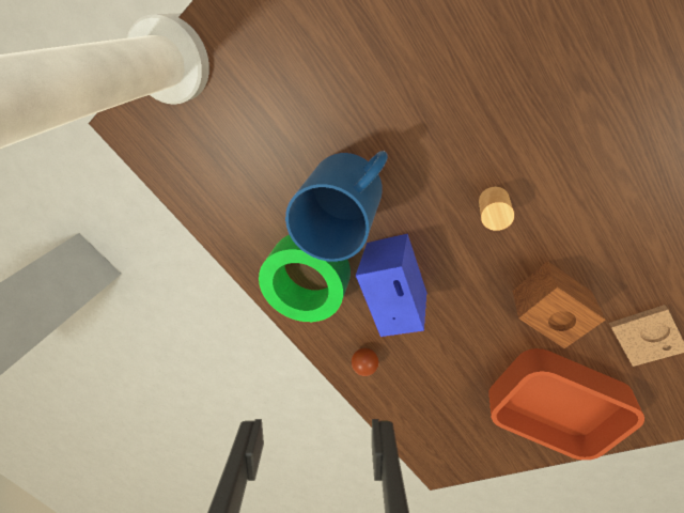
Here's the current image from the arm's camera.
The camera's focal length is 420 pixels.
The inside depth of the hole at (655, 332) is 0.005 metres.
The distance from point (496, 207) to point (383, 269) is 0.136 metres.
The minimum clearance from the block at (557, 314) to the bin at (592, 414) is 0.053 metres.
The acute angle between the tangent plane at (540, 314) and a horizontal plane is 0°.
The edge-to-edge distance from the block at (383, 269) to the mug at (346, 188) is 0.034 metres.
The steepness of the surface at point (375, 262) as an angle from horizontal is 90°.
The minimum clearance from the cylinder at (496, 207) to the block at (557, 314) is 0.087 metres.
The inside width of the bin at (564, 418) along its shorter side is 0.113 metres.
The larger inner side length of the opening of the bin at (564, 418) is 0.152 metres.
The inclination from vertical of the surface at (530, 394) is 90°.
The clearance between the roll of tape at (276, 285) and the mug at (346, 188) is 0.032 metres.
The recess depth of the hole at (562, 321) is 0.010 metres.
